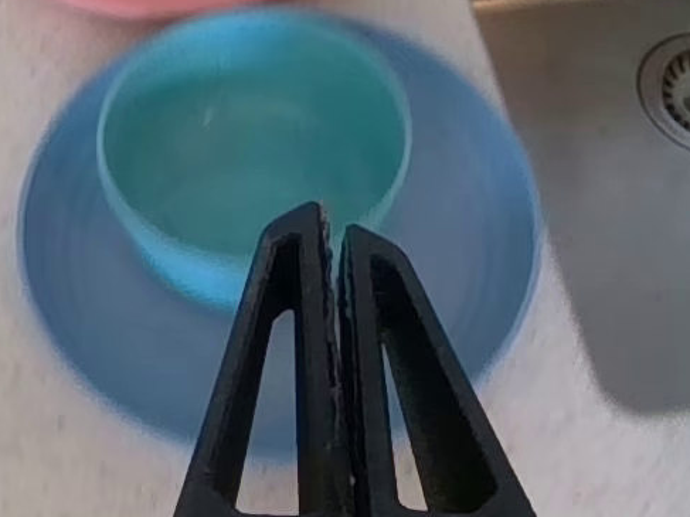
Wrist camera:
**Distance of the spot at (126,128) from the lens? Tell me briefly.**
It's roughly 0.355 m from the lens.

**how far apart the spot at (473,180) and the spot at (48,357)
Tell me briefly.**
0.179 m or so.

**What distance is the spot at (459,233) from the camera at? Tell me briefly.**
Estimated at 0.359 m.

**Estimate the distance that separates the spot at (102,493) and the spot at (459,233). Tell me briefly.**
approx 0.165 m

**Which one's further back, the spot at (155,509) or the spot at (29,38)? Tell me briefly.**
The spot at (29,38) lies farther out.

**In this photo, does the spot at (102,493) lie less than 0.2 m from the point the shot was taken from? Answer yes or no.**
no

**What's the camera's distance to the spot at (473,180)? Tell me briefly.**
Close to 0.369 m.

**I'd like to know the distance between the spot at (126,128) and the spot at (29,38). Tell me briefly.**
The distance is about 0.096 m.

